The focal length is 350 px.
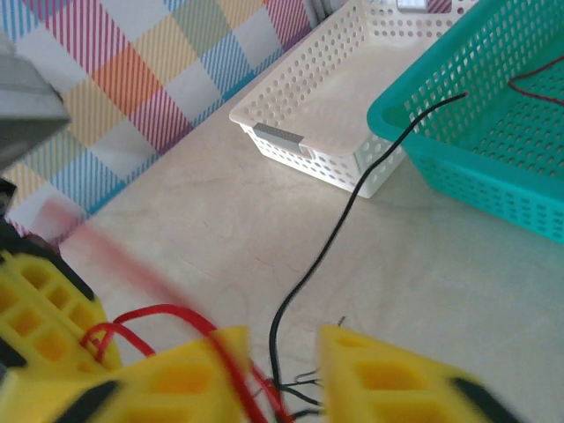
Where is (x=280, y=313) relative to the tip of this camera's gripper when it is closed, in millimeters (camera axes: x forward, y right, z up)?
(243, 1, -62)

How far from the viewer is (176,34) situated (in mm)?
611

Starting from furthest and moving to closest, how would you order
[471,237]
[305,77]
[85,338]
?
[305,77] → [471,237] → [85,338]

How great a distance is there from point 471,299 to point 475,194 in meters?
0.087

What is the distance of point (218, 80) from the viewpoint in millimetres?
693

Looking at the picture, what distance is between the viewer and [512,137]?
1.131ft

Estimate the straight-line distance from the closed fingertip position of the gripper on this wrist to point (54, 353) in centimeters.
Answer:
8.8

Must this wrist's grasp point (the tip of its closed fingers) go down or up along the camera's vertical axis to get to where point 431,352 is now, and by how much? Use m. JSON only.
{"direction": "down", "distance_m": 0.073}

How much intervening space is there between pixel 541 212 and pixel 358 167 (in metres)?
0.148

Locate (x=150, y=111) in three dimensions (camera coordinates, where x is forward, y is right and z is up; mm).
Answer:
(641, -237, 188)

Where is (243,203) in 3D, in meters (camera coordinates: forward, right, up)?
(0.462, -0.046, 0.013)

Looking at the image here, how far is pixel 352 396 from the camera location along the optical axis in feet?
0.198

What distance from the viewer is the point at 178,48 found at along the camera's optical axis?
2.040 ft

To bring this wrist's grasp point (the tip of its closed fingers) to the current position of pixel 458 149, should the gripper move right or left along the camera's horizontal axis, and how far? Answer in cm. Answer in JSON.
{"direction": "right", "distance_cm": 12.4}

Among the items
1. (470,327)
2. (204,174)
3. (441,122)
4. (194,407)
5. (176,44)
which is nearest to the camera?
(194,407)

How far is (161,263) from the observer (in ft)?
1.497

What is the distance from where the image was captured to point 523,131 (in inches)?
13.53

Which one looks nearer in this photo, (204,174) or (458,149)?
(458,149)

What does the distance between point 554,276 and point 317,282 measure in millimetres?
192

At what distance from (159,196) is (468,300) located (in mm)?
451

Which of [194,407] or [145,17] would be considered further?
[145,17]

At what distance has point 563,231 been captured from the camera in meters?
0.247

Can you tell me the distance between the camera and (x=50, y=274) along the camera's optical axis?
0.141 meters

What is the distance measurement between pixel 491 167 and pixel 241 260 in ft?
0.881

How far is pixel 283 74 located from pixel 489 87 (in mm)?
251

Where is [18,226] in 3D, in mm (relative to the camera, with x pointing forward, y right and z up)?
(596, -450, -23)

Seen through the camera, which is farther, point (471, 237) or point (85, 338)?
point (471, 237)
